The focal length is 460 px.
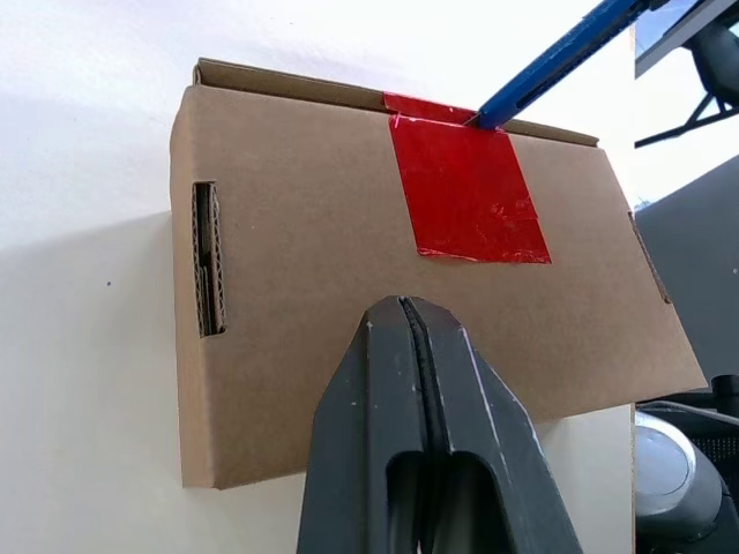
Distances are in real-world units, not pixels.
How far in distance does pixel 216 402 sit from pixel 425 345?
0.131 ft

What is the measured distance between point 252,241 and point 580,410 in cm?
9.2

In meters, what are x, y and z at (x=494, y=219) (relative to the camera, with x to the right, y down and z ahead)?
(0.036, -0.017, 0.129)

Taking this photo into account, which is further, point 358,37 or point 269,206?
point 358,37

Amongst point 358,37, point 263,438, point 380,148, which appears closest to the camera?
point 263,438

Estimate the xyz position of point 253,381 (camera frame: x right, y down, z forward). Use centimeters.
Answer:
(-2.2, 1.9, 8.7)

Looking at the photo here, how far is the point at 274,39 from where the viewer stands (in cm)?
19.2

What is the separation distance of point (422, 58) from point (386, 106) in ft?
0.37

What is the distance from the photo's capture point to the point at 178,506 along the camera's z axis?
113 mm

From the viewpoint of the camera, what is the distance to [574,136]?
168 mm

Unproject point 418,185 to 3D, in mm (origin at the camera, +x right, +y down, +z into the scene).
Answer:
(13, -25, 121)

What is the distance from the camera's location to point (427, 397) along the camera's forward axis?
6.3cm

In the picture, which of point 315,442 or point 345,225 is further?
point 345,225

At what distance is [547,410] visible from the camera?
0.368 ft

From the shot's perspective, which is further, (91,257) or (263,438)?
(91,257)

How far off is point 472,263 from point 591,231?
5.3cm

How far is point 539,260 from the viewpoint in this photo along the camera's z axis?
13.0 cm

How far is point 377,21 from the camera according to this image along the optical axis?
0.22 m

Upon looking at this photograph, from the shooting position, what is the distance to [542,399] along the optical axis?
4.44 inches

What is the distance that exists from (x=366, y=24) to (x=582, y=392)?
7.44 inches

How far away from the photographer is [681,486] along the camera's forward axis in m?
0.28

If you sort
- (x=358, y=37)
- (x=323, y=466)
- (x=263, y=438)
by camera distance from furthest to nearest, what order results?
1. (x=358, y=37)
2. (x=263, y=438)
3. (x=323, y=466)
